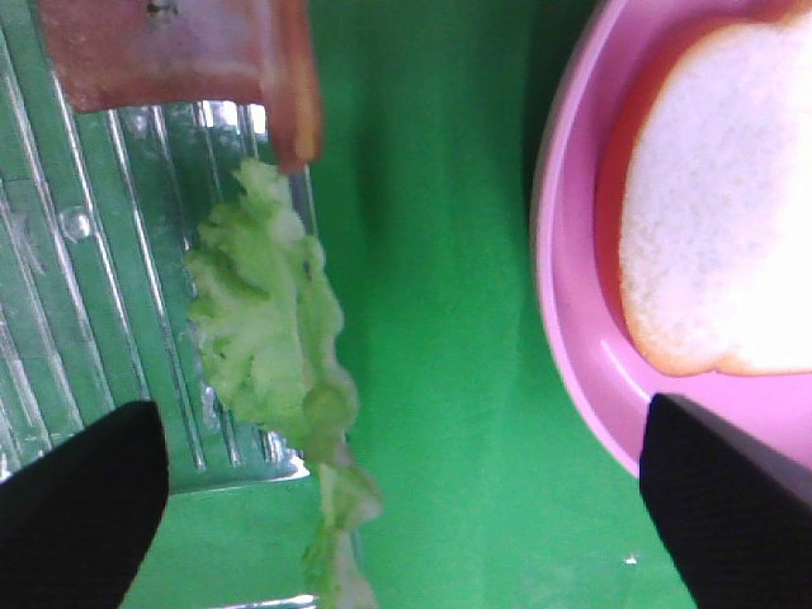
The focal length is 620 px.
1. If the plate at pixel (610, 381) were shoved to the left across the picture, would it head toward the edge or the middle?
the middle
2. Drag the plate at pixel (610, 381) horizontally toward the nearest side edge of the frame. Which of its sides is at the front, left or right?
right
